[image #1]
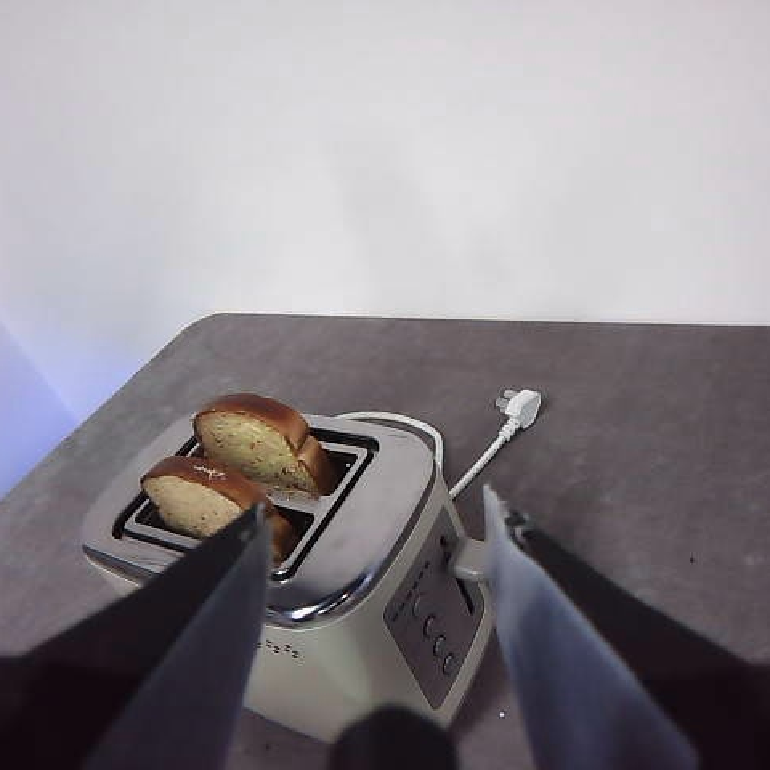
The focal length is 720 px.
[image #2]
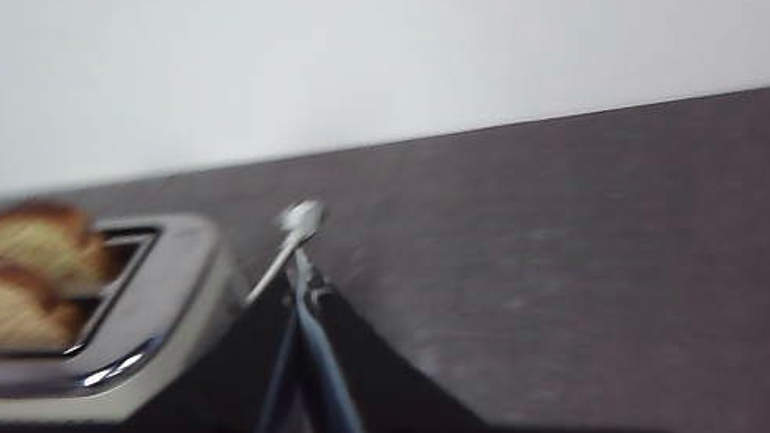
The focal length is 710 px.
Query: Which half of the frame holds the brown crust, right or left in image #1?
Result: Left.
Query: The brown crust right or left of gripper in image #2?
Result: Left.
